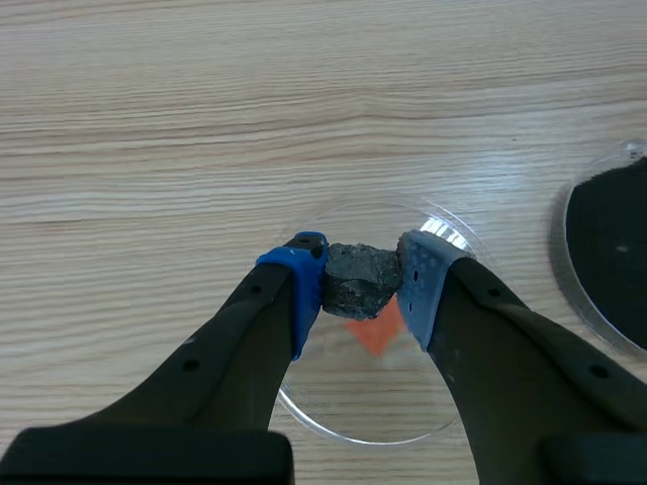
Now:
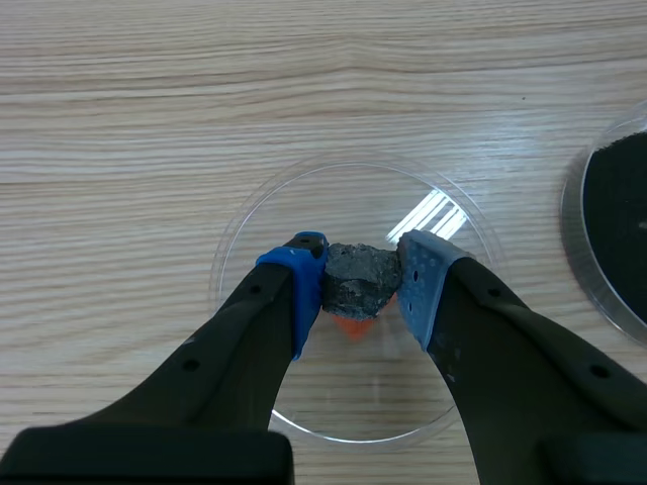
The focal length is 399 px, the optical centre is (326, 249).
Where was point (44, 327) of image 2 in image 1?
[105, 344]
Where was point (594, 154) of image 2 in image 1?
[576, 187]
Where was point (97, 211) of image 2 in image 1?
[148, 244]
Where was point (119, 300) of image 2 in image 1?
[168, 320]
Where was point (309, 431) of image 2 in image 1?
[332, 432]
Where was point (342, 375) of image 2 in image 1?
[362, 383]
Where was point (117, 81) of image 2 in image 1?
[162, 131]
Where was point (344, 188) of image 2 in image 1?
[360, 221]
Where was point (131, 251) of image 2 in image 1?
[178, 277]
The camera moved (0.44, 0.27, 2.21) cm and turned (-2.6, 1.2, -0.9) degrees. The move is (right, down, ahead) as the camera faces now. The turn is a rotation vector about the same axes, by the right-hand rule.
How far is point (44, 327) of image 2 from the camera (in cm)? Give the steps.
Match in image 1: (105, 344)
Lens distortion: small
Corrected for the turn = (105, 344) rotated by (2.6, -1.2, 0.9) degrees = (95, 323)
Parallax in x = 95 - 44 = 51 px
Pixels from centre = 95 - 326 = -231 px
Depth = (focal length * move right - pixels from centre * move ahead) / parallax = (399 * 0.44 - (-231) * 2.21) / 51 = (175.56 - (-510.51)) / 51 = 686.07 / 51 = 13.5 cm
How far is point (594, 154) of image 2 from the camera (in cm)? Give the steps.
Match in image 1: (576, 187)
Lens distortion: small
Corrected for the turn = (576, 187) rotated by (2.6, -1.2, 0.9) degrees = (567, 173)
Parallax in x = 567 - 594 = -27 px
Pixels from centre = 567 - 326 = 241 px
Depth = (focal length * move right - pixels from centre * move ahead) / parallax = (399 * 0.44 - 241 * 2.21) / (-27) = (175.56 - 532.61) / (-27) = -357.05 / (-27) = 13.2 cm
